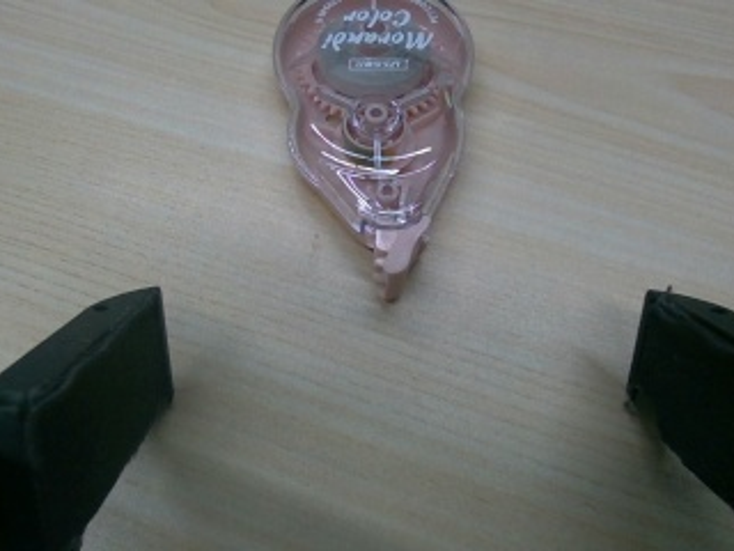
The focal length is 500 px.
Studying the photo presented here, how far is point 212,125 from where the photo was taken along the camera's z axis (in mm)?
132

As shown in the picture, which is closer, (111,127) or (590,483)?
(590,483)

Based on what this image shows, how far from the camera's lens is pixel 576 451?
0.096m

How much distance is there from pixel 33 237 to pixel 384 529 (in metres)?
0.102

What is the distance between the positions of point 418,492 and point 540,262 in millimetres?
57

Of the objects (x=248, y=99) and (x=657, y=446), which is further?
(x=248, y=99)

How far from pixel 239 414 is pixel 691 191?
119mm

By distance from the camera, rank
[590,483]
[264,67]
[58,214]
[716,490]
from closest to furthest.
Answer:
[716,490] < [590,483] < [58,214] < [264,67]

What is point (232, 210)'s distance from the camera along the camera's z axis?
0.120 m

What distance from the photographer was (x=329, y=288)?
4.36 inches

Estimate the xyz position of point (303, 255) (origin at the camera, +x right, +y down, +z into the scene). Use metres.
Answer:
(-0.015, -0.004, 0.114)

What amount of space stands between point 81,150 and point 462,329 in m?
0.106

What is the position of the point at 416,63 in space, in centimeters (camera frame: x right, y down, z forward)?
(1.2, -5.2, 12.3)

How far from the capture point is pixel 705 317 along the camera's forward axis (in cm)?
7.3

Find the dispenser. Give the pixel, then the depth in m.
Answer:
[375,118], 0.117 m

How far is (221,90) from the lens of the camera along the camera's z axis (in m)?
0.137

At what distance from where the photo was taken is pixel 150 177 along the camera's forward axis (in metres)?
0.123

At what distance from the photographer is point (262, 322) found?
0.350 ft
